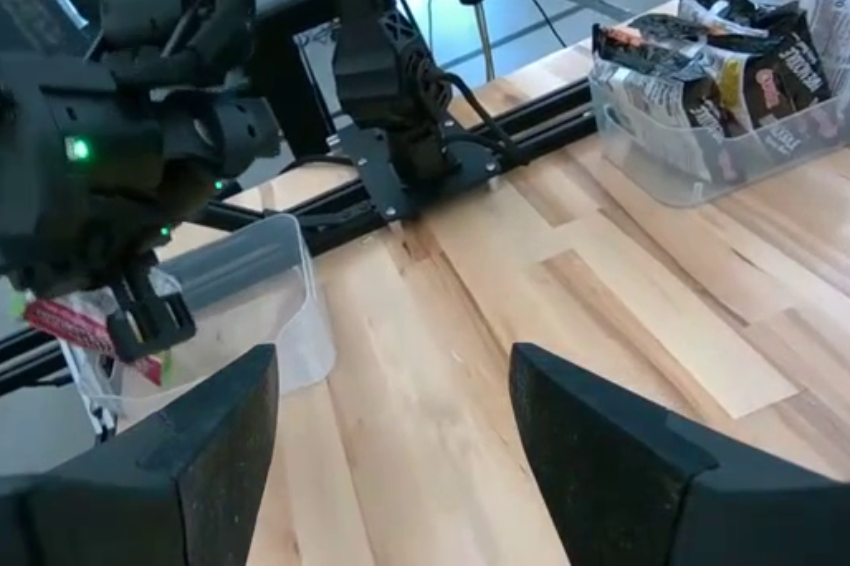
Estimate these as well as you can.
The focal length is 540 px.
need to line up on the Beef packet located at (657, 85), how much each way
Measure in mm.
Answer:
right 209, up 47
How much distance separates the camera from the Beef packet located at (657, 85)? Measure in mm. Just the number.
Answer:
383
